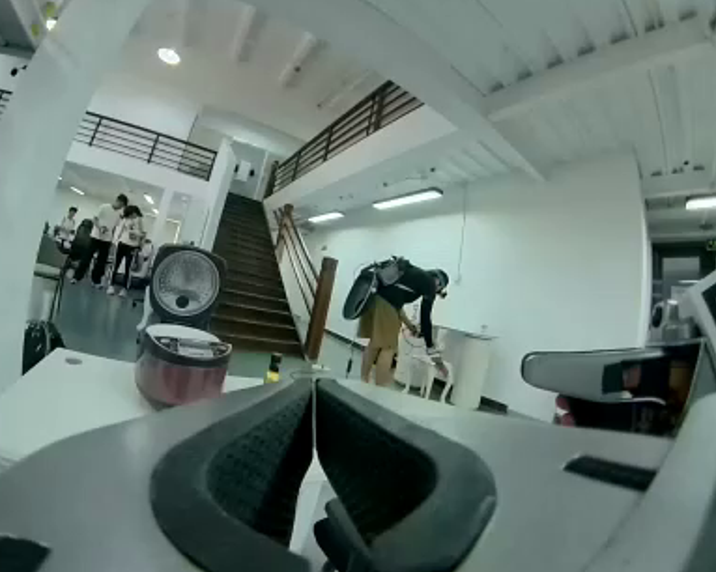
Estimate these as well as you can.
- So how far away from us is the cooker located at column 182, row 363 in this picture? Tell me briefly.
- Looks like 0.58m.
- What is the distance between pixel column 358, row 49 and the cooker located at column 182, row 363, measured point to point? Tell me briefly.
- That's roughly 1.83m.
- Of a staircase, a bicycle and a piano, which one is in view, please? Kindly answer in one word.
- Staircase
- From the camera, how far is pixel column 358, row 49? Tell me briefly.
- 1.35m or so.
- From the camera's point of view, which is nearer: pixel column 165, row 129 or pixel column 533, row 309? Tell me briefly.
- It's pixel column 533, row 309.
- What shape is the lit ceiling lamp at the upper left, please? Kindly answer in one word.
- Round
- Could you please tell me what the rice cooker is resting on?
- The rice cooker is on a white table.
